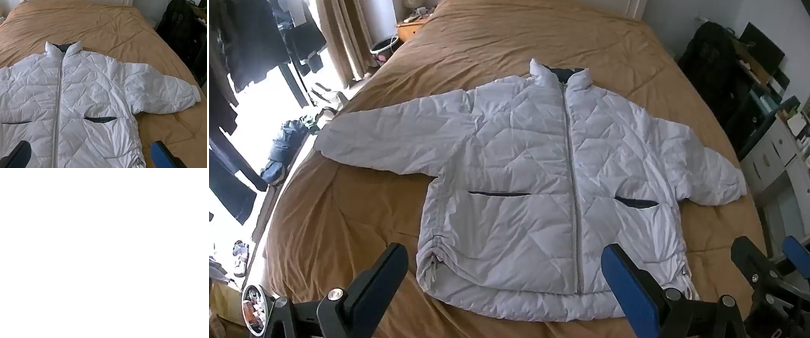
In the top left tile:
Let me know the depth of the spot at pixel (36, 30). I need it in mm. About 1095 mm.
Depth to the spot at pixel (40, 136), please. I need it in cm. Looks like 42.5 cm.
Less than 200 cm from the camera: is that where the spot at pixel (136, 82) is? Yes.
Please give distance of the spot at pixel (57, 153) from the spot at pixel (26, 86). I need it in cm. Around 36.3 cm, point to point.
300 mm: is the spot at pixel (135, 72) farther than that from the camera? Yes.
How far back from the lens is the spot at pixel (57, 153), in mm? The depth is 397 mm.
